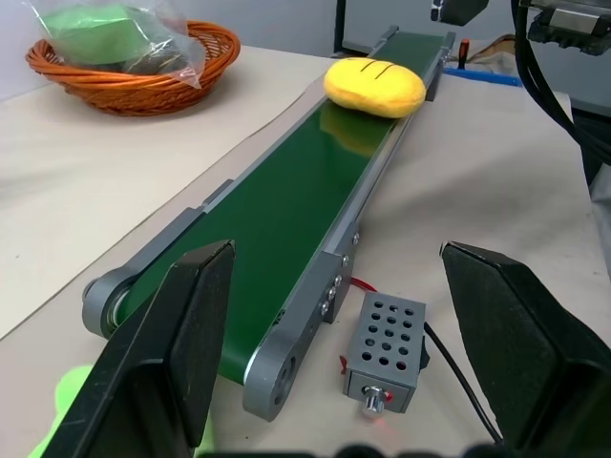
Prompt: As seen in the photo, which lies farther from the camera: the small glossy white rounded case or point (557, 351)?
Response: No small glossy white rounded case in view, so I can't say.

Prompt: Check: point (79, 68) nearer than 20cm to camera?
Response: no

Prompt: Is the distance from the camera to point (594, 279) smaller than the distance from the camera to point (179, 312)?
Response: no

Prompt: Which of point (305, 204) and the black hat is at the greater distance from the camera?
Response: No black hat in view, so I can't say.

